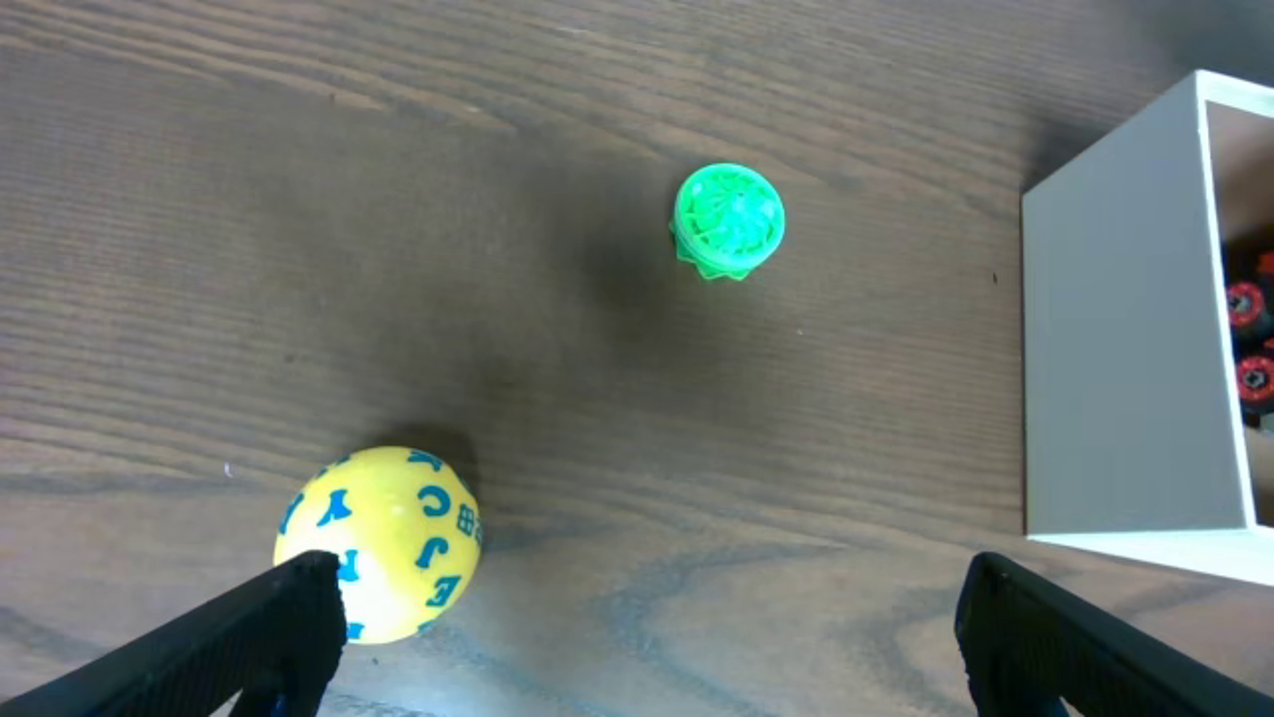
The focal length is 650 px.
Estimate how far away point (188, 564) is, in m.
0.243
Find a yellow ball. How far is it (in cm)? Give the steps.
Position in the image: (383, 510)
Endpoints: (320, 471), (449, 604)
Span in pixels = sqrt((449 - 320)^2 + (604 - 471)^2) = 185 px
Real span ≈ 6.1 cm
Distance = focal length * real span / span in pixels = 650 * 6.1 / 185 = 21.4 cm
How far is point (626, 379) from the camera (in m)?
0.291
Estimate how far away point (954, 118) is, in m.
0.364
